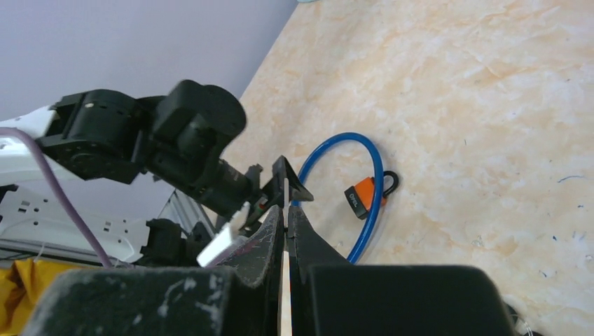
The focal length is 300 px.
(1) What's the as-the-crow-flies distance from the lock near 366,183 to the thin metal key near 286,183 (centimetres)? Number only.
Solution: 13.1
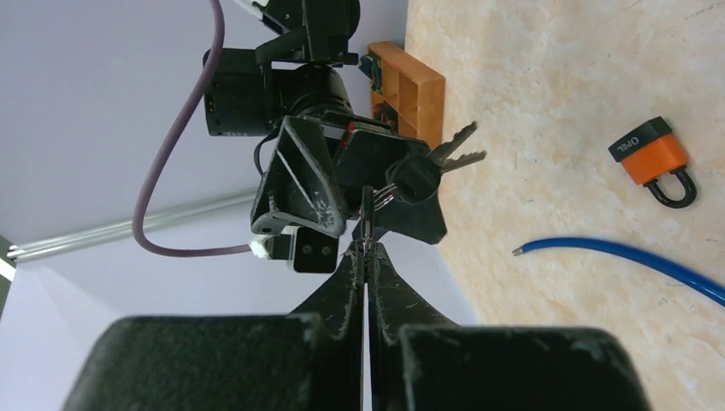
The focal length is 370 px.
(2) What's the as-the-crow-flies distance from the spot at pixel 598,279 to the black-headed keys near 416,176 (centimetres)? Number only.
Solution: 31.9
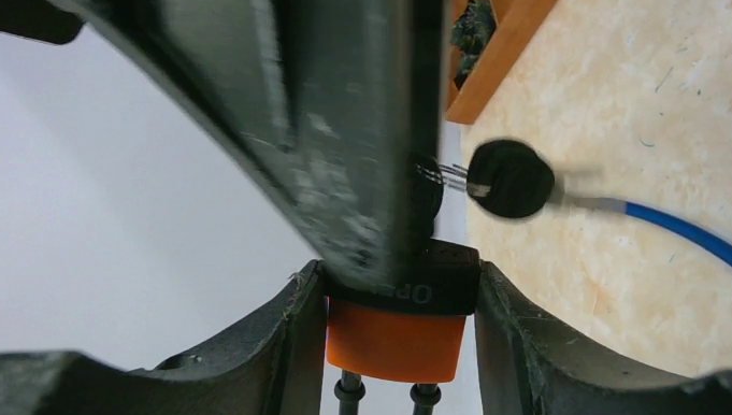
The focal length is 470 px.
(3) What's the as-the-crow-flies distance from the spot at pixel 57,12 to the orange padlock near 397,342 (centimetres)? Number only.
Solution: 16.3
